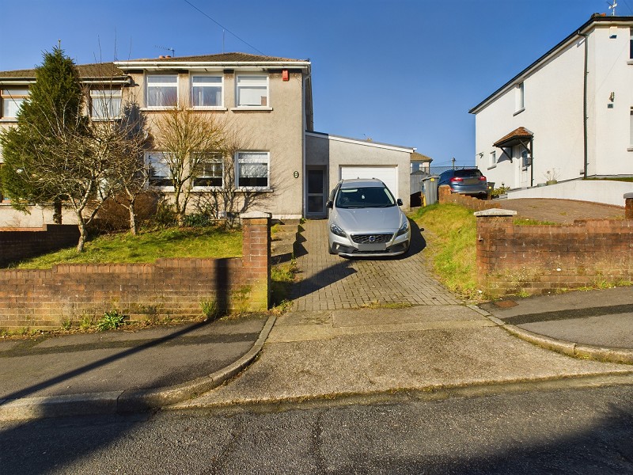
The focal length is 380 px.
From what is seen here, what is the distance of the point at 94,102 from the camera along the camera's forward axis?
44.4 feet

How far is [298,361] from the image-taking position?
4.14 meters

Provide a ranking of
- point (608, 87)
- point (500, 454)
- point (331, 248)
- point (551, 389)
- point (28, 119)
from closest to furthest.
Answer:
point (500, 454) < point (551, 389) < point (331, 248) < point (28, 119) < point (608, 87)

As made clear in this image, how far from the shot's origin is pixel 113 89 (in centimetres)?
1352

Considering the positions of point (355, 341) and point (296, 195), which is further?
point (296, 195)

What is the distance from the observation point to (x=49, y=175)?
9.30 metres

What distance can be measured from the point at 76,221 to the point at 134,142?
196 inches

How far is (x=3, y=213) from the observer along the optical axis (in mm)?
13750

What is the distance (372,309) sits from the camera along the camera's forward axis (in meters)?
5.76

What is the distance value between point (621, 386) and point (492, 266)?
2778mm

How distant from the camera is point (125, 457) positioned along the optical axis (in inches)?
107

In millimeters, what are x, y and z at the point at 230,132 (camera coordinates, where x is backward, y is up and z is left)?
(-13469, 3731, 3056)

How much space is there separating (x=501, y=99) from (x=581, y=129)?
7846 millimetres

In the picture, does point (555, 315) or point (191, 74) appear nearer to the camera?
point (555, 315)

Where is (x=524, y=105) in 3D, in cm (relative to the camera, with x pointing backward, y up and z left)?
(-1984, 691, -1093)

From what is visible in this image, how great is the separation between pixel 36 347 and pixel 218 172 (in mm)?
9125

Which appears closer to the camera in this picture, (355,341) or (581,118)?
(355,341)

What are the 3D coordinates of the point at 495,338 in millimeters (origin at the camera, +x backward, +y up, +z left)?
(-4480, -1194, -2122)

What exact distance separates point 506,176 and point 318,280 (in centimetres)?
1840

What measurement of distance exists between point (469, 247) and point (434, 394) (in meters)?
4.85

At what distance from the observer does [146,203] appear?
40.9 ft

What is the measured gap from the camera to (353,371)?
3.83 meters

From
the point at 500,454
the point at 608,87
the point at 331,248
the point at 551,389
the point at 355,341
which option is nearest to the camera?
the point at 500,454
